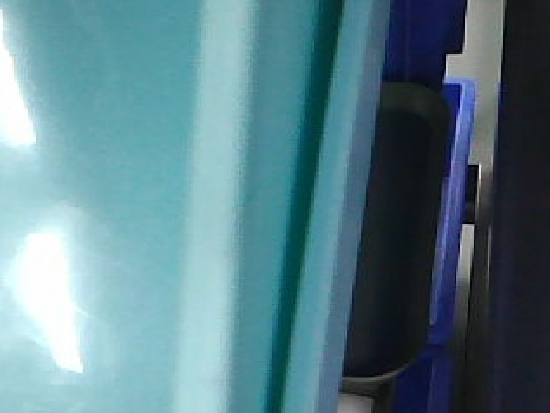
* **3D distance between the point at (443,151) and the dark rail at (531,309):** 14.4 cm
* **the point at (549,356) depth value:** 37.3 cm
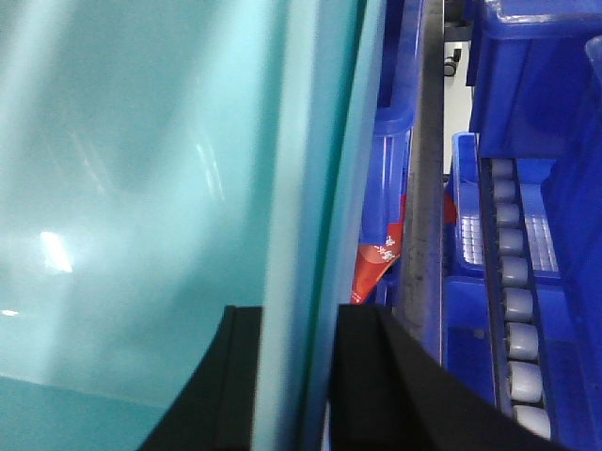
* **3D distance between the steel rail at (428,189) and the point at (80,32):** 32.8 cm
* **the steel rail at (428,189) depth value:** 44.7 cm
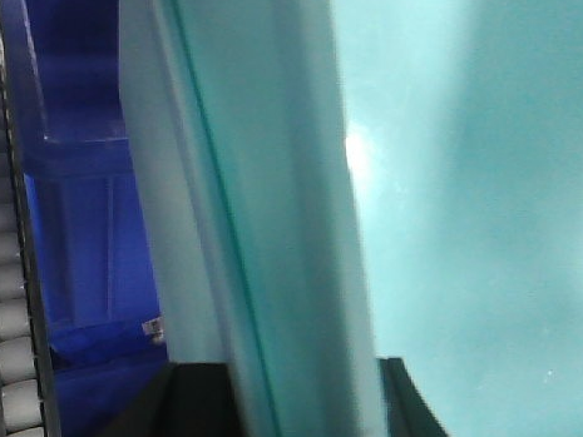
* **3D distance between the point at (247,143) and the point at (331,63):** 2.2 cm
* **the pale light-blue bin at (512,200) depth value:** 22.2 cm
